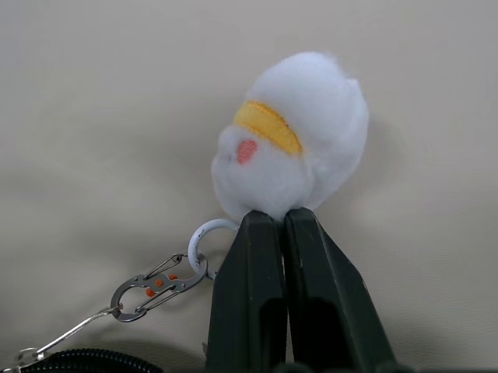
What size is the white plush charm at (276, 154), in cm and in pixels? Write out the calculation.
Actual span ≈ 5.7 cm
Opposite edges: (225, 208), (351, 78)
Span in the image = √((351 - 225)² + (208 - 78)²) = 181 px
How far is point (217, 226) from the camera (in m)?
0.116
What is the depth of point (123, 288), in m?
0.119
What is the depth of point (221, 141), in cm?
9.6
